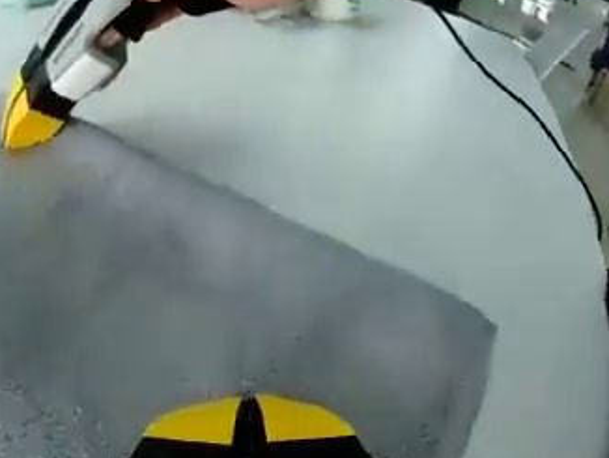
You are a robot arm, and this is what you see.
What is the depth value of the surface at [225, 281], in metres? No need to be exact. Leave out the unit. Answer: 0.16
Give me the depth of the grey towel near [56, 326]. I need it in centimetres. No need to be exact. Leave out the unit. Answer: 12
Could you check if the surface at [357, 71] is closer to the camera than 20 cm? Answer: No
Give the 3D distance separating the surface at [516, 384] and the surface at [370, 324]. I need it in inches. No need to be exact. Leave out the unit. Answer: 3
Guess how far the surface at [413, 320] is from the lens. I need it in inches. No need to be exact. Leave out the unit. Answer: 6
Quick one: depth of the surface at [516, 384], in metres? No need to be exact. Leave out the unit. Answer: 0.15
